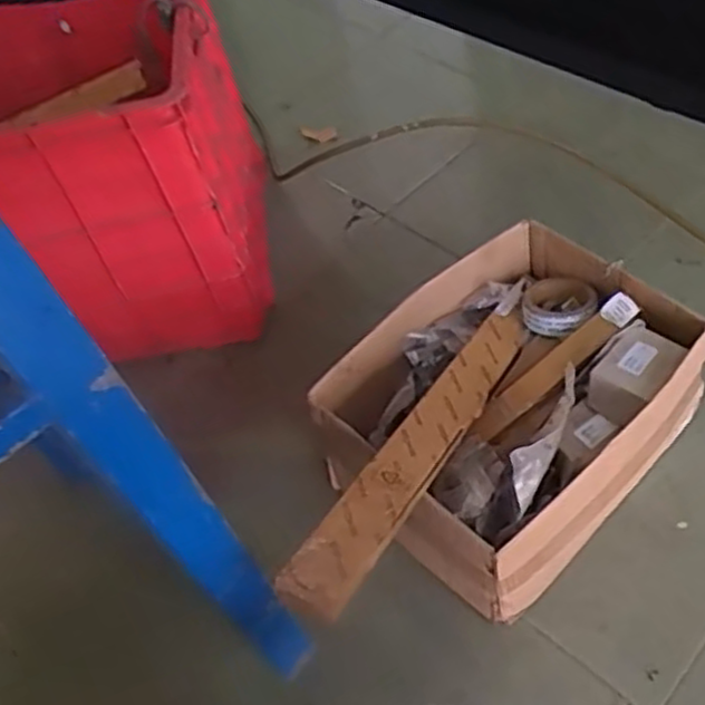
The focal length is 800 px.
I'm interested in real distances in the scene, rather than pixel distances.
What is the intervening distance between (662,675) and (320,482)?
50.6 centimetres

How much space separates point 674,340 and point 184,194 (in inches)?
25.52

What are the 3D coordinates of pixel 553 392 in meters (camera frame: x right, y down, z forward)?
(0.251, 0.049, 0.961)

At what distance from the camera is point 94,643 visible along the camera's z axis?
118.5 centimetres

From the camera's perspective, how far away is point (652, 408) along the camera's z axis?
2.850 feet

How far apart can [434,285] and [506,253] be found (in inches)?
4.37

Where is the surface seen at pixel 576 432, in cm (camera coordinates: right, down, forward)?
(27.3, 9.7, 94.0)

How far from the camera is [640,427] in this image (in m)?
0.866

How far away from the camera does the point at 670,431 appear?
94.2 cm

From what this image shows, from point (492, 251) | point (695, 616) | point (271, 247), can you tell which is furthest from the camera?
point (271, 247)

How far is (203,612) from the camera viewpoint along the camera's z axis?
119.8cm

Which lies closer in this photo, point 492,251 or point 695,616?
point 695,616

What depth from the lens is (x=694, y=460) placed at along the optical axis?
101.5 cm

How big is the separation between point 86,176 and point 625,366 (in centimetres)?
68.6

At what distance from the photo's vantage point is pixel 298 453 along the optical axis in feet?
3.760

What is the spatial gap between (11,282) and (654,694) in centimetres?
75.5

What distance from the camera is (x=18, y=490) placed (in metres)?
1.165

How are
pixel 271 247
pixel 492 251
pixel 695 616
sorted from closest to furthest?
pixel 695 616 < pixel 492 251 < pixel 271 247

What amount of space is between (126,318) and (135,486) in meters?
0.628

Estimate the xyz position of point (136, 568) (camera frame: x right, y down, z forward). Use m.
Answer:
(-0.286, 0.299, 1.192)

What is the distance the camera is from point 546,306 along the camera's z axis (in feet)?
3.524

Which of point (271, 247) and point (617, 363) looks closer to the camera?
point (617, 363)
